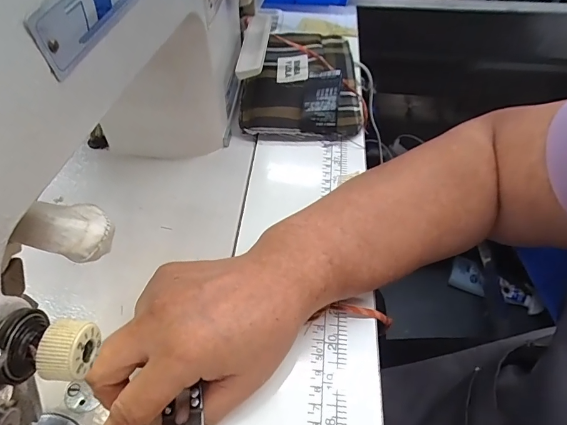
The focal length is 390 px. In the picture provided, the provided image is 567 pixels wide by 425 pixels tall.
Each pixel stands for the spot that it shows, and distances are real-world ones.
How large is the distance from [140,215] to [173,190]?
0.036m

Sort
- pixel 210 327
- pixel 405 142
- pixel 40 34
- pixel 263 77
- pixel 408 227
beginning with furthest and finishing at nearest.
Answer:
pixel 405 142 > pixel 263 77 > pixel 408 227 > pixel 210 327 > pixel 40 34

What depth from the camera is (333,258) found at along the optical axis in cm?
23.8

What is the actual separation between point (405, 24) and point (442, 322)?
81.3cm

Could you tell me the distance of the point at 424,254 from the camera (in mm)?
272

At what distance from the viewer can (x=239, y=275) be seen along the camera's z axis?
228 mm

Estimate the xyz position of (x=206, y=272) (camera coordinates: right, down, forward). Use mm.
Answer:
(-46, 36, 230)

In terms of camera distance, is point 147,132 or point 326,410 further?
point 147,132

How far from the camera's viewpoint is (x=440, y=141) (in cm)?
31.8

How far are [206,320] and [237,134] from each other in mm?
234

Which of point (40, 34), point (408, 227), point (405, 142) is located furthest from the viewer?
point (405, 142)

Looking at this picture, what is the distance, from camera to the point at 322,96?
15.31 inches

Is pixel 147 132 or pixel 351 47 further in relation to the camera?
pixel 351 47

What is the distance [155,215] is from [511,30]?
682mm

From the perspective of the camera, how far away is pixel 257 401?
233 millimetres

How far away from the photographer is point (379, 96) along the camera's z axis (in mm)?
1236

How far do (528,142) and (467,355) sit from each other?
0.793ft

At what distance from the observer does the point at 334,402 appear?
0.233 meters

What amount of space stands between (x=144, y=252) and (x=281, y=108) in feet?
0.637

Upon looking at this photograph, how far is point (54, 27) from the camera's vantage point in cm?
13.6

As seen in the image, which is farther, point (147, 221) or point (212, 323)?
point (147, 221)

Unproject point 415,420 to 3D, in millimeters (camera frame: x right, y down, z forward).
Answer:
(128, 201, 374)

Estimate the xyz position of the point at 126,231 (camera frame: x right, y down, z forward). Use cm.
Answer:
(-12.8, 1.5, 31.4)
